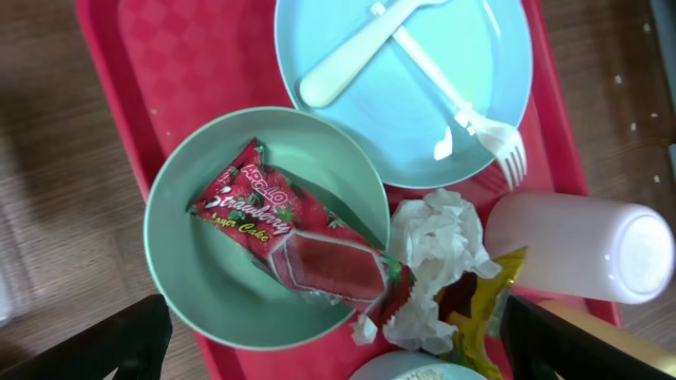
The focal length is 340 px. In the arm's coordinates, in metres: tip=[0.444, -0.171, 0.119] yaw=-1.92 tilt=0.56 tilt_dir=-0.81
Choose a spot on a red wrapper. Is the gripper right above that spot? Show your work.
Red wrapper: at (320, 258)
Going straight down, the gripper lands at: (296, 267)
Gap right in the picture ≈ 0.011 m
Gap up in the picture ≈ 0.005 m
Picture right, in the arm's axes = (cos(yaw), sin(yaw)) = (cos(-1.92), sin(-1.92)) = (-0.342, -0.940)
Picture up, in the arm's axes = (-sin(yaw), cos(yaw)) = (0.940, -0.342)
Move = gap right × picture right + gap up × picture up = 0.011 × (-0.342, -0.940) + 0.005 × (0.940, -0.342) = (0.001, -0.012) m
Target = tip + move = (0.444, -0.171) + (0.001, -0.012) = (0.445, -0.183) m
Distance to move = √(0.001² + (-0.012)²) = 0.012 m
Lined up (within 0.02 m)? 0.012 < 0.02, so yes
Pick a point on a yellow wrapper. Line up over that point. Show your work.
Yellow wrapper: at (468, 338)
Going straight down, the gripper lands at: (296, 267)
Gap right in the picture ≈ 0.110 m
Gap up in the picture ≈ -0.051 m
Picture right, in the arm's axes = (cos(yaw), sin(yaw)) = (cos(-1.92), sin(-1.92)) = (-0.342, -0.940)
Picture up, in the arm's axes = (-sin(yaw), cos(yaw)) = (0.940, -0.342)
Move = gap right × picture right + gap up × picture up = 0.110 × (-0.342, -0.940) + (-0.051) × (0.940, -0.342) = (-0.086, -0.086) m
Target = tip + move = (0.444, -0.171) + (-0.086, -0.086) = (0.358, -0.257) m
Distance to move = √((-0.086)² + (-0.086)²) = 0.122 m
Lined up already (within 0.02 m)? 0.122 ≥ 0.02, so no
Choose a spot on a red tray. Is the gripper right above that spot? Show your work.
Red tray: at (182, 51)
Going straight down, the gripper lands at: (296, 267)
Gap right in the picture ≈ -0.061 m
Gap up in the picture ≈ 0.119 m
Picture right, in the arm's axes = (cos(yaw), sin(yaw)) = (cos(-1.92), sin(-1.92)) = (-0.342, -0.940)
Picture up, in the arm's axes = (-sin(yaw), cos(yaw)) = (0.940, -0.342)
Move = gap right × picture right + gap up × picture up = -0.061 × (-0.342, -0.940) + 0.119 × (0.940, -0.342) = (0.133, 0.017) m
Target = tip + move = (0.444, -0.171) + (0.133, 0.017) = (0.577, -0.154) m
Distance to move = √(0.133² + 0.017²) = 0.134 m
Lined up (within 0.02 m)? 0.134 ≥ 0.02, so no
